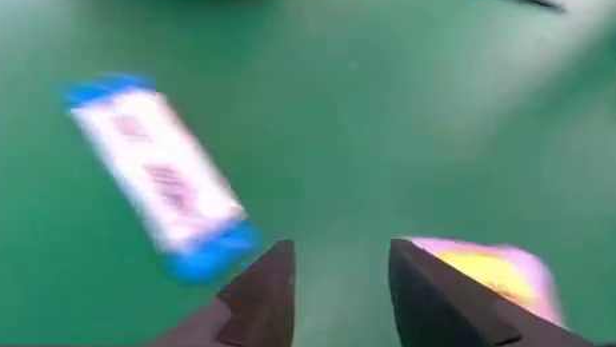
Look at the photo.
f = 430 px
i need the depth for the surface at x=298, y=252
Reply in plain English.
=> Relative to the camera, the surface at x=298, y=252 sits at a depth of 19.3 centimetres.
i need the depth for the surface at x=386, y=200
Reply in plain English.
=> Relative to the camera, the surface at x=386, y=200 sits at a depth of 22.2 centimetres.
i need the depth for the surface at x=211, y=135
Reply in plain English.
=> Relative to the camera, the surface at x=211, y=135 sits at a depth of 20.6 centimetres.
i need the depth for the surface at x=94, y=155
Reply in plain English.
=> Relative to the camera, the surface at x=94, y=155 sits at a depth of 18.3 centimetres.
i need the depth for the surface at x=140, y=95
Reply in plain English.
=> Relative to the camera, the surface at x=140, y=95 sits at a depth of 19.7 centimetres.
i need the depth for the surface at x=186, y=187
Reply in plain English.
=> Relative to the camera, the surface at x=186, y=187 sits at a depth of 18.0 centimetres.
